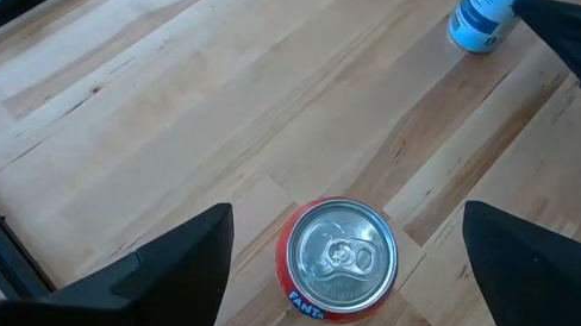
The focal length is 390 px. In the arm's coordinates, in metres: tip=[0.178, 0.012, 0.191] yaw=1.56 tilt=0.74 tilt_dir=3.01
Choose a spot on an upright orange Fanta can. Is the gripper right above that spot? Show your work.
Upright orange Fanta can: at (336, 259)
Going straight down, the gripper lands at: (318, 260)
Gap right in the picture ≈ 0.008 m
Gap up in the picture ≈ 0.000 m
Picture right, in the arm's axes = (cos(yaw), sin(yaw)) = (cos(1.56), sin(1.56)) = (0.011, 1.000)
Picture up, in the arm's axes = (-sin(yaw), cos(yaw)) = (-1.000, 0.011)
Move = gap right × picture right + gap up × picture up = 0.008 × (0.011, 1.000) + 0.000 × (-1.000, 0.011) = (0.000, 0.008) m
New position = tip + move = (0.178, 0.012) + (0.000, 0.008) = (0.178, 0.020) m
Length of the move = √(0.000² + 0.008²) = 0.008 m
Lined up (within 0.02 m)? 0.008 < 0.02, so yes
